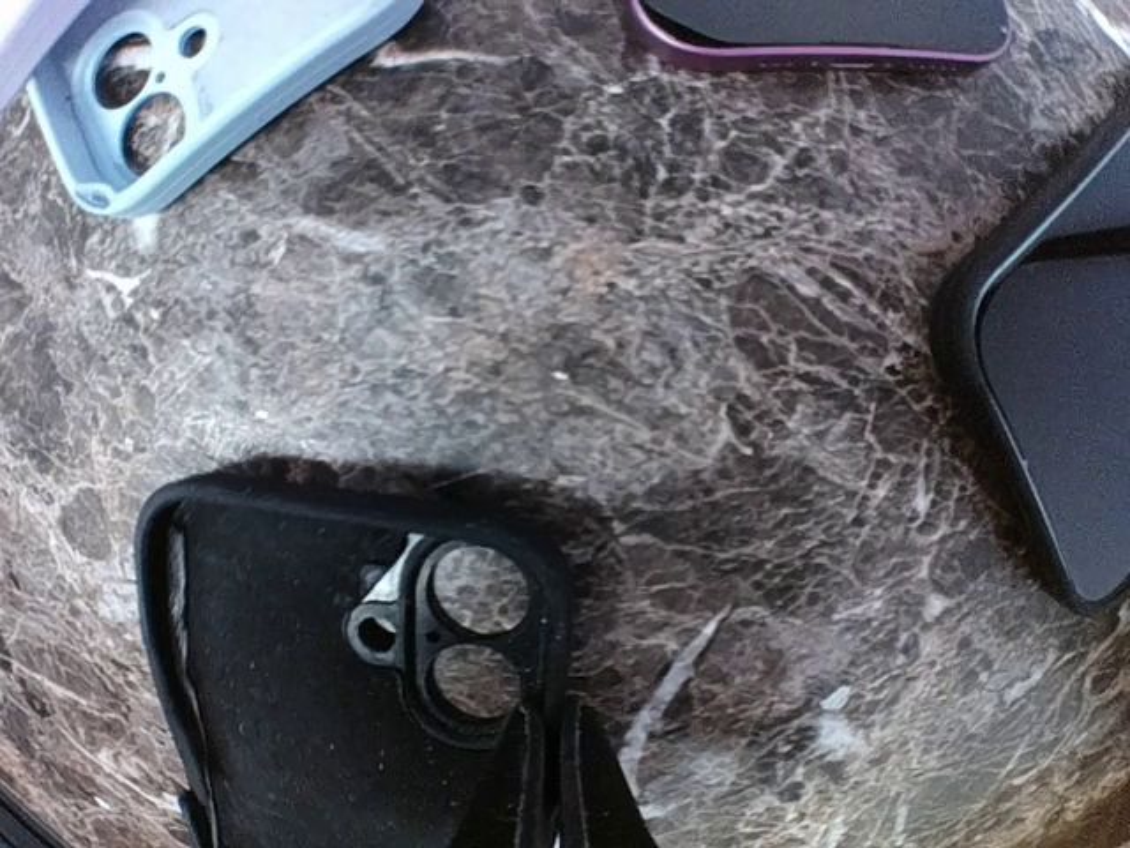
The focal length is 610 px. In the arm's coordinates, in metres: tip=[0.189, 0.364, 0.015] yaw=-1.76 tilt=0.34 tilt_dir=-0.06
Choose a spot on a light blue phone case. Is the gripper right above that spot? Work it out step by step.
Light blue phone case: pixel (237, 60)
Spot straight below the gripper: (550, 733)
Error right in the image ≈ -0.053 m
Error up in the image ≈ 0.116 m
Image right, in the arm's axes = (cos(yaw), sin(yaw)) = (cos(-1.76), sin(-1.76)) = (-0.188, -0.982)
Image up, in the arm's axes = (-sin(yaw), cos(yaw)) = (0.982, -0.188)
Move = error right × image right + error up × image up = -0.053 × (-0.188, -0.982) + 0.116 × (0.982, -0.188) = (0.124, 0.030) m
Goal = tip + move = (0.189, 0.364) + (0.124, 0.030) = (0.313, 0.394) m
Length of the move = √(0.124² + 0.030²) = 0.128 m
Lined up (within 0.02 m)? 0.128 ≥ 0.02, so no
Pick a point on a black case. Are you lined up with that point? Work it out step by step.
Black case: pixel (1030, 322)
Spot straight below the gripper: (550, 733)
Error right in the image ≈ 0.076 m
Error up in the image ≈ 0.070 m
Image right, in the arm's axes = (cos(yaw), sin(yaw)) = (cos(-1.76), sin(-1.76)) = (-0.188, -0.982)
Image up, in the arm's axes = (-sin(yaw), cos(yaw)) = (0.982, -0.188)
Move = error right × image right + error up × image up = 0.076 × (-0.188, -0.982) + 0.070 × (0.982, -0.188) = (0.054, -0.088) m
Goal = tip + move = (0.189, 0.364) + (0.054, -0.088) = (0.243, 0.276) m
Length of the move = √(0.054² + (-0.088)²) = 0.103 m
Lined up (within 0.02 m)? 0.103 ≥ 0.02, so no
